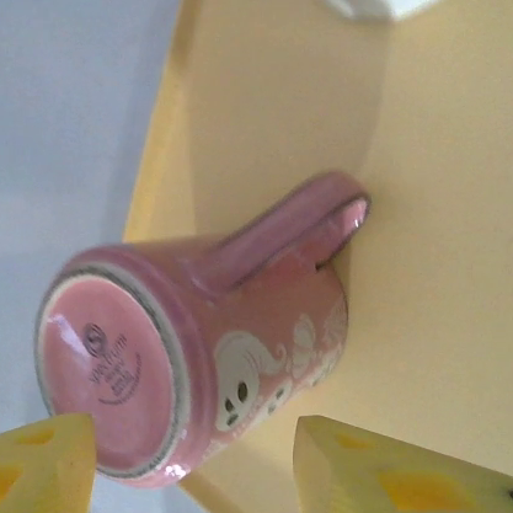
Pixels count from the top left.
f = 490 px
If x runs from the photo's left edge rightward, is the handle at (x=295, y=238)'s x minus the pink mug's x negative?
Answer:
no
With image rows numbered from the top starting at zero, is the row number of the handle larger than that of the pink mug?
Answer:
no
After a horizontal flip of the picture, which one should I tell a viewer is the leftmost, the handle or the pink mug?
Answer:
the handle
Turn the image upside down: which of the handle or the pink mug would now appear higher?
Answer:
the pink mug
